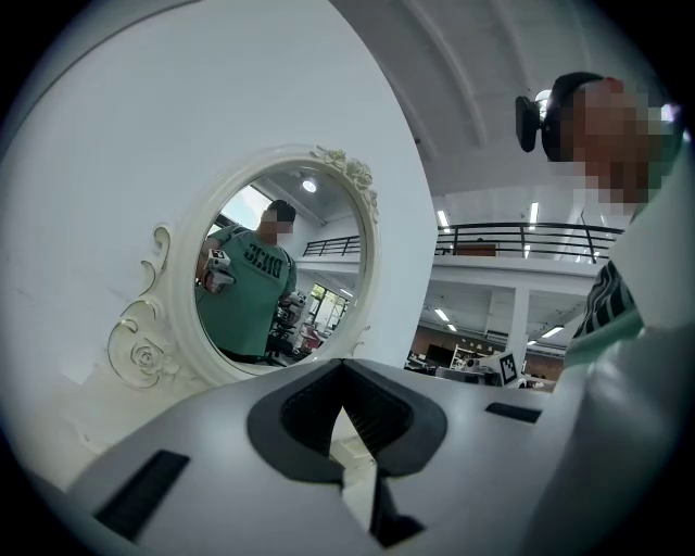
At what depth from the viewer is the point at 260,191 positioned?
0.314 m

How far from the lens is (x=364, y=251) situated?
1.809ft

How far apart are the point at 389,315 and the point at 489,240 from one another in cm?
348.0

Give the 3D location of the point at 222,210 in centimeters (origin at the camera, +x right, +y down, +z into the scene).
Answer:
(-23.7, -13.0, 25.5)

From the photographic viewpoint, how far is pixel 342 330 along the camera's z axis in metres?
0.512

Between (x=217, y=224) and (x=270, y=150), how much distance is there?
0.636 ft

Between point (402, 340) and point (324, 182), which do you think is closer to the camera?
point (324, 182)

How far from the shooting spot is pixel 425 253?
98.3 cm

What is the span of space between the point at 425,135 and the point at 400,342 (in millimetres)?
4867

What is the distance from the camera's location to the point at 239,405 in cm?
4.4

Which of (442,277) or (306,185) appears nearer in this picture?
(306,185)

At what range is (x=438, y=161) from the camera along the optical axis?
348.1 centimetres

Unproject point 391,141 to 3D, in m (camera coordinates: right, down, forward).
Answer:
(0.212, -0.647, 0.628)

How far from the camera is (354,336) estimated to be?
0.518 m

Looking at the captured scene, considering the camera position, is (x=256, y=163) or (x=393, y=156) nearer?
(x=256, y=163)

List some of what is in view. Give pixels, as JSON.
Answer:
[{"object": "balcony rail", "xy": [522, 229]}]

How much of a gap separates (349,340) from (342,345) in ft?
0.091

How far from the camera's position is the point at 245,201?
294mm
